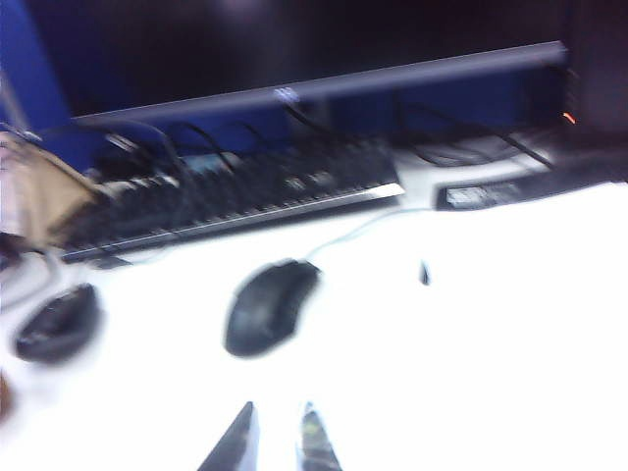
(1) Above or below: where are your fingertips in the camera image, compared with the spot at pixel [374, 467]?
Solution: Above
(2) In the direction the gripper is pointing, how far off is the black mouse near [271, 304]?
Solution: 0.22 metres
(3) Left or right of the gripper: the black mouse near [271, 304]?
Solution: Left
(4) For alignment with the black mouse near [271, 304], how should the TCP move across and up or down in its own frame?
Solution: 0.04 metres left, 0.16 metres down
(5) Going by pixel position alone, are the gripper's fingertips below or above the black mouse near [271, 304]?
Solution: Below
